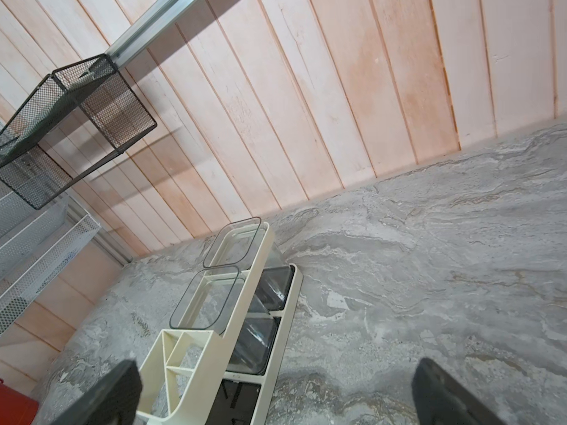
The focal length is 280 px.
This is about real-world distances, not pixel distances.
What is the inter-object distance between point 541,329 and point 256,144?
0.480 meters

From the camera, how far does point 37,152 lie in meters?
0.654

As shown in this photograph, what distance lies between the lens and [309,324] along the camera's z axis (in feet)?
1.198

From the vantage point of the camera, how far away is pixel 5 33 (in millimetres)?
554

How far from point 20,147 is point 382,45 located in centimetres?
68.5

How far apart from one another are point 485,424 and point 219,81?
21.52 inches

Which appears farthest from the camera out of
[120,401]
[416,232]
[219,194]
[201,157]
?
[219,194]

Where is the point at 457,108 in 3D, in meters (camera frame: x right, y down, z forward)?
(0.263, -0.146, 0.435)

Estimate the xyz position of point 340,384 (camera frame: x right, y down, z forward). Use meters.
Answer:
(0.058, 0.166, 0.292)

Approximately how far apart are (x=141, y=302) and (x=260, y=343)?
16.64 inches

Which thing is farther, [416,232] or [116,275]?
[116,275]

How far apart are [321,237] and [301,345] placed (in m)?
0.174

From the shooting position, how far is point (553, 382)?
0.216 meters

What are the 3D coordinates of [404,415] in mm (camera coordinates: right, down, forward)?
(105, 165, 246)

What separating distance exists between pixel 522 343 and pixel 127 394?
0.299 metres

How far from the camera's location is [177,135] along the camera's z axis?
2.003ft

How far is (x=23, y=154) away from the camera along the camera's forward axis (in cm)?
63.2

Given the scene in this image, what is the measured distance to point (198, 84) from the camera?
0.529 m

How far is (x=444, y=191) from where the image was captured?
0.406m

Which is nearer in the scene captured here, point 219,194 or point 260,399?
point 260,399

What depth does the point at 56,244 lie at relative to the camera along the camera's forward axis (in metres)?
0.673

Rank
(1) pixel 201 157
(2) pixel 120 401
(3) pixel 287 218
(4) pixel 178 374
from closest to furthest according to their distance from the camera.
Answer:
(2) pixel 120 401 → (4) pixel 178 374 → (3) pixel 287 218 → (1) pixel 201 157

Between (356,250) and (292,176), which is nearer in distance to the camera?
(356,250)
